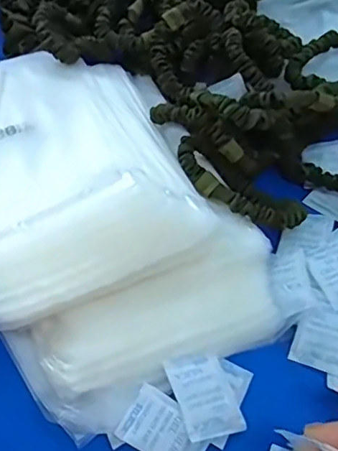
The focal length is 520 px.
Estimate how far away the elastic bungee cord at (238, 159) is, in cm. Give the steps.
Endpoints: (151, 119), (337, 119)
Actual size ≈ 13.4 cm
Size in the image = 337 - 151 = 186 px
Depth = focal length × actual size / size in the image = 520 × 13.4 / 186 = 37.5 cm
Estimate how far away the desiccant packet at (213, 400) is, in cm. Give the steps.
Endpoints: (165, 374), (252, 374)
Actual size ≈ 4.9 cm
Size in the image = 252 - 165 = 87 px
Depth = focal length × actual size / size in the image = 520 × 4.9 / 87 = 29.3 cm
